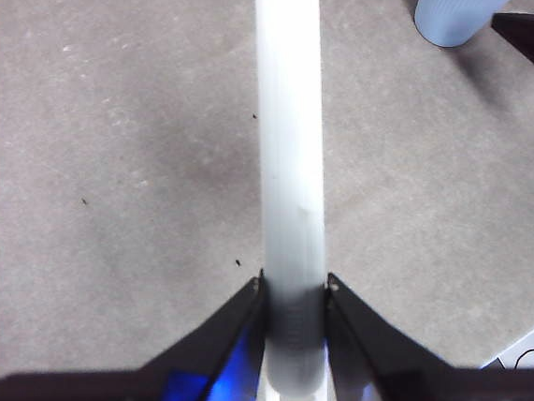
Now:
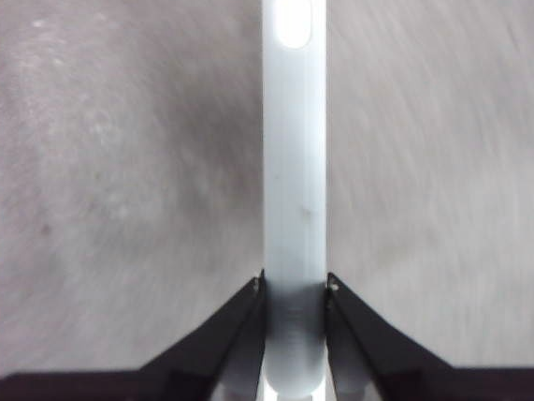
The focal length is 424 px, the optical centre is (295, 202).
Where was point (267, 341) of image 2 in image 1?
moved
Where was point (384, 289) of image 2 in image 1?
[357, 226]
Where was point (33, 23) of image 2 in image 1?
[60, 47]
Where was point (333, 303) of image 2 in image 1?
on the gripper
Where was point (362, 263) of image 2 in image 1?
[337, 208]
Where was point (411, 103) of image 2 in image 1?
[365, 84]
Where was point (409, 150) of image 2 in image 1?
[366, 119]
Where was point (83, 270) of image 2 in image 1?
[117, 230]
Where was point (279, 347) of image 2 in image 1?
moved
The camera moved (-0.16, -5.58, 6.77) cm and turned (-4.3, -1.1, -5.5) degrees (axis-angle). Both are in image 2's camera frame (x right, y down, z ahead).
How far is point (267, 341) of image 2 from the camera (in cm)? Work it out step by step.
Same point in image 1: it moved, so can't triangulate
Estimated depth ≈ 12.0 cm
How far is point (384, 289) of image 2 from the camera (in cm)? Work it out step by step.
Same point in image 1: (357, 226)
Lens distortion: small
With the camera's turn undone = (357, 226) rotated by (4.3, 1.1, 5.5) degrees = (364, 200)
Disparity in y = 200 − 289 = -89 px
Pixels from centre = 200 − 202 = -2 px
Depth = (focal length × move down − pixels from centre × move ahead) / disparity = (424 × (-5.58) − (-2) × 6.77) / (-89) = (-2365.92 − (-13.54)) / (-89) = -2352.38 / (-89) = 26.4 cm
